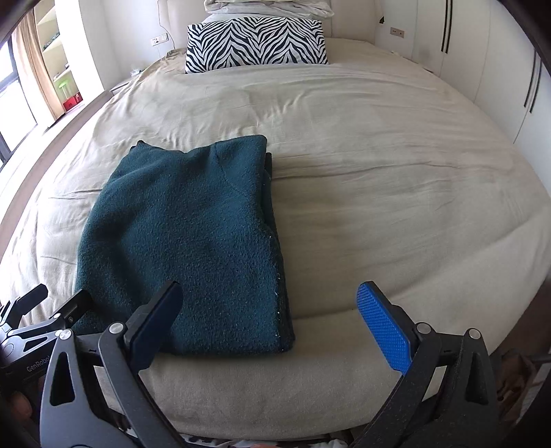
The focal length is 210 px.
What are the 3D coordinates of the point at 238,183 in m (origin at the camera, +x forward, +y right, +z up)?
(0.201, -0.029, 0.036)

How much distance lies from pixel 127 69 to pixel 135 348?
2590 mm

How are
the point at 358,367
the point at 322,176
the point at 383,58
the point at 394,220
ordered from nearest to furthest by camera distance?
the point at 358,367 < the point at 394,220 < the point at 322,176 < the point at 383,58

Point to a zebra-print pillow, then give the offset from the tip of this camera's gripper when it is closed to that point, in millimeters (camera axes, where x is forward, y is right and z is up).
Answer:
[255,41], offset (494, -58, 756)

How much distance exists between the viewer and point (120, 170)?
259mm

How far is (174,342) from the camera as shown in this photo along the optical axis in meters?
0.132

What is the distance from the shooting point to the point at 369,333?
15.1 cm

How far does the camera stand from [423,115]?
380mm

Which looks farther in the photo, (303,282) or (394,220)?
(394,220)

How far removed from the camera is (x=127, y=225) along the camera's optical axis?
0.622 ft

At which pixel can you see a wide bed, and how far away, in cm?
(378,145), 30.0 cm

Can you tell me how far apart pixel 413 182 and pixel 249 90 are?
420 mm

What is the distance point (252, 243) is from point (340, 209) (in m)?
0.119

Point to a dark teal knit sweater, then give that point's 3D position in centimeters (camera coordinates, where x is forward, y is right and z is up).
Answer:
(186,241), at (17.5, -7.2, -1.7)

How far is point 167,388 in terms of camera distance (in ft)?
0.416

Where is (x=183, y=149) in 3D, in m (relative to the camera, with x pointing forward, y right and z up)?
(0.325, -0.145, 0.121)

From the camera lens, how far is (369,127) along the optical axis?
1.099 ft

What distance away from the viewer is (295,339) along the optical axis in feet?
0.506

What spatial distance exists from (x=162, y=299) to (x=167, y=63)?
1561mm

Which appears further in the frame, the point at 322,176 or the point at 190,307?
the point at 322,176
